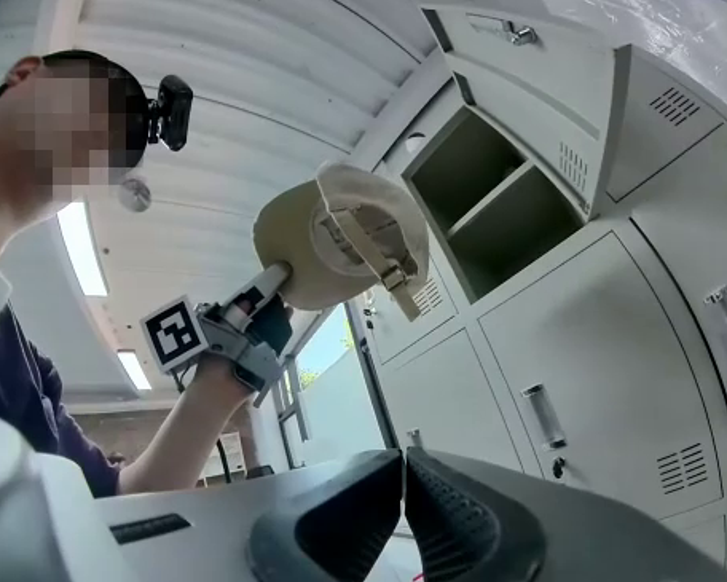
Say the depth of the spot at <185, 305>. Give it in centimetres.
Estimated at 24.0 cm.

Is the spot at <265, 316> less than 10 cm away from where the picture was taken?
No

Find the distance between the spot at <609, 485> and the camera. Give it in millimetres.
About 160 mm from the camera.

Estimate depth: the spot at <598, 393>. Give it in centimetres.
Around 21.6 cm.

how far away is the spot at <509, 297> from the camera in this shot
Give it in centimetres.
I'd estimate 35.8 cm.

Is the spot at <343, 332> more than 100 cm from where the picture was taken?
Yes

